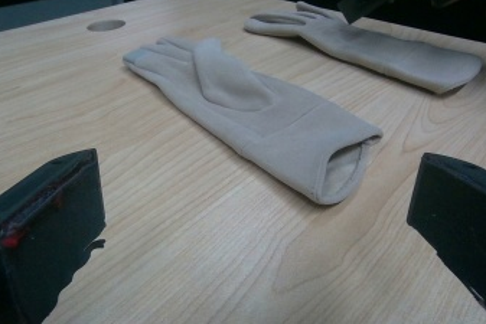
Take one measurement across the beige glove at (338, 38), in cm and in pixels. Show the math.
Physical size ≈ 23.0 cm
Opposite edges: (261, 14), (471, 79)
Apparent size = √((471 - 261)² + (79 - 14)²) = 220 px
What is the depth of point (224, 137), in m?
0.213
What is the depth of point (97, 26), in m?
0.416
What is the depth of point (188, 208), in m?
0.167
